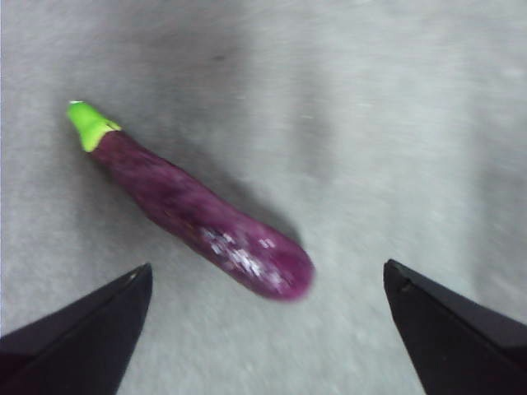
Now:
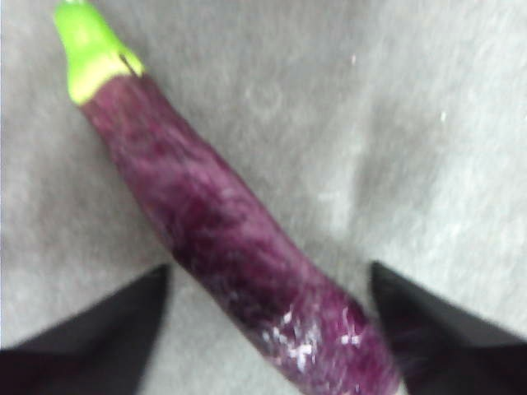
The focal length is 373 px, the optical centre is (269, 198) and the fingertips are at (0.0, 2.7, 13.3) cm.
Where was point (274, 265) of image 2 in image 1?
[212, 210]
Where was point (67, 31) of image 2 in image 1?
[75, 118]
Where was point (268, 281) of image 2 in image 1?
[211, 219]
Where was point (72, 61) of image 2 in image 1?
[81, 131]
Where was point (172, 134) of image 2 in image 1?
[141, 155]
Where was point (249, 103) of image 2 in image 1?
[186, 135]
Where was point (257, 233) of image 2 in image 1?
[200, 196]
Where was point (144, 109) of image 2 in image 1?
[124, 146]
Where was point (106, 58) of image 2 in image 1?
[99, 125]
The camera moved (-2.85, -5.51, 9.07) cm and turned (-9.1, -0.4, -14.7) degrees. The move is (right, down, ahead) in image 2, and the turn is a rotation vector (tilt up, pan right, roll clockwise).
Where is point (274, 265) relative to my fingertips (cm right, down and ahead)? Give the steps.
Same point in image 1: (212, 210)
Lens distortion: small
Corrected for the turn = (212, 210) rotated by (9.1, 0.4, 14.7) degrees = (220, 136)
Shift in y = 136 - 265 = -129 px
Pixels from centre = 136 - 198 = -62 px
Depth = (focal length * move down - pixels from centre * move ahead) / shift = (373 * (-5.51) - (-62) * 9.07) / (-129) = (-2055.23 - (-562.34)) / (-129) = -1492.89 / (-129) = 11.6 cm
Right of the camera = (x - centre x) * depth / focal length = (274 - 269) * 11.6 / 373 = 0.2 cm
Down from the camera = (y - centre y) * depth / focal length = (265 - 198) * 11.6 / 373 = 2.1 cm
Offset = (right, down, depth) - fingertips = (0.2, 2.1, 11.6) - (0.0, 2.7, 13.3) = (0.2, -0.6, -1.7) cm
Between the fingers? maybe
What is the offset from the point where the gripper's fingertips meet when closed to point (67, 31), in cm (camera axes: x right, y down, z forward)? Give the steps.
Same point in image 1: (75, 118)
Lens distortion: small
Corrected for the turn = (75, 118) rotated by (9.1, 0.4, 14.7) degrees = (103, 4)
Shift in x = 103 - 67 = 36 px
Pixels from centre = 103 - 269 = -166 px
Depth = (focal length * move right - pixels from centre * move ahead) / shift = (373 * (-2.85) - (-166) * 9.07) / 36 = (-1063.05 - (-1505.62)) / 36 = 442.57 / 36 = 12.3 cm
Right of the camera = (x - centre x) * depth / focal length = (67 - 269) * 12.3 / 373 = -6.7 cm
Down from the camera = (y - centre y) * depth / focal length = (31 - 198) * 12.3 / 373 = -5.5 cm
Offset = (right, down, depth) - fingertips = (-6.7, -5.5, 12.3) - (0.0, 2.7, 13.3) = (-6.7, -8.2, -1.0) cm
Between the fingers? no
